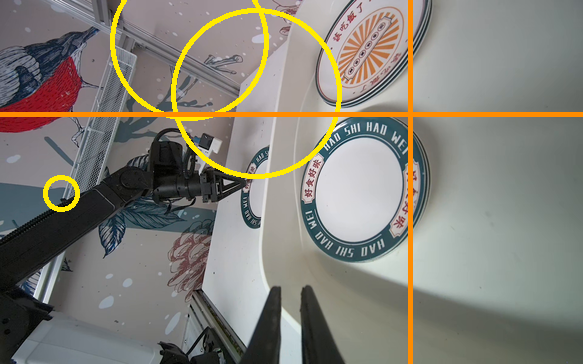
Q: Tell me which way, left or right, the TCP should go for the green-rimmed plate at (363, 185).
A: right
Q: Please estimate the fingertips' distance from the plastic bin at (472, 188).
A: around 0.198 m
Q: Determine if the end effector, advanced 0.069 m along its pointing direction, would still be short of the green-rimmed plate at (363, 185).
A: yep
